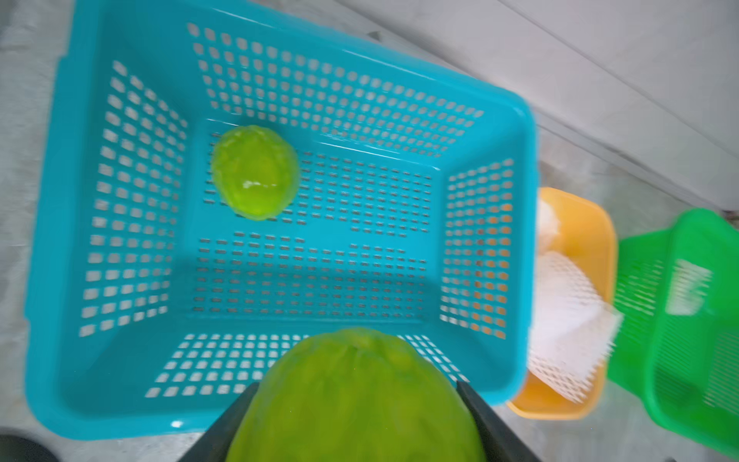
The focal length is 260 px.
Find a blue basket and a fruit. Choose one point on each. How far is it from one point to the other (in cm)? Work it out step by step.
Blue basket: at (175, 292), depth ≈ 23.4 cm
Fruit: at (255, 159), depth ≈ 19.8 cm
Difference in the image plane ≈ 13.4 cm
Depth difference = 23.4 - 19.8 = 3.6 cm
Straight-line distance = √(difference in the image plane² + depth difference²) = √(13.4² + 3.6²) = 13.9 cm
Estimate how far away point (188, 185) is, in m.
0.239
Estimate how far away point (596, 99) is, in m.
0.378
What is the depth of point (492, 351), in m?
0.247
